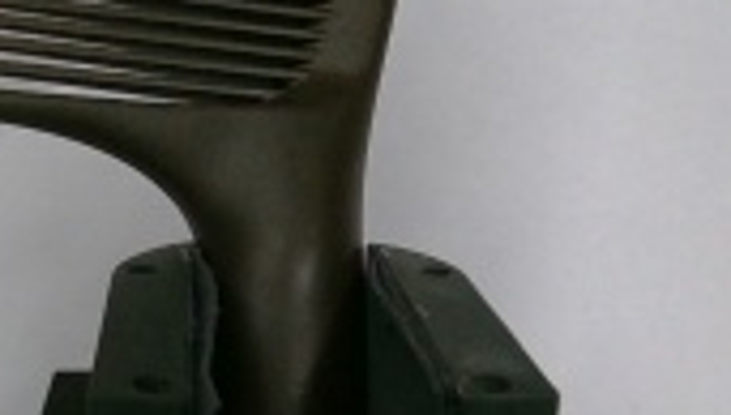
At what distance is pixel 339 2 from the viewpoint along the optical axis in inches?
3.92

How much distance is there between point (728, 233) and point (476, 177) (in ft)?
0.159

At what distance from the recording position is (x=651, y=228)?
0.187 meters

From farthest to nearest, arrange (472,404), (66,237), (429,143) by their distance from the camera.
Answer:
(429,143), (66,237), (472,404)

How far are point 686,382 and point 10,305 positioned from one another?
0.122 m

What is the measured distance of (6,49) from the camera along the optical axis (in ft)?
0.296

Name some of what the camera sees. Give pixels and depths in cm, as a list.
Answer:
- dark comb [284,198]: 9.5 cm

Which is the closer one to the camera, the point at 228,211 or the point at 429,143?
the point at 228,211

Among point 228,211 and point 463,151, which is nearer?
point 228,211

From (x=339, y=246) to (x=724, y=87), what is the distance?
0.133 m

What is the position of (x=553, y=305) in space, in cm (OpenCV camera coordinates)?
(3.4, 1.9, 17.7)

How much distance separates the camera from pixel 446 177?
0.186 metres

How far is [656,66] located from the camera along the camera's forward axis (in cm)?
20.7

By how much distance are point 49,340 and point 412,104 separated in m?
0.086

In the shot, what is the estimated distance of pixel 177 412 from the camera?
72 mm

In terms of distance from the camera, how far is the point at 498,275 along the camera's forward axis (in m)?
0.178

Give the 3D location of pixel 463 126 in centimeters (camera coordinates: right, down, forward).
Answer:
(1.9, -1.5, 19.3)

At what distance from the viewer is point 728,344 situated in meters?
0.178
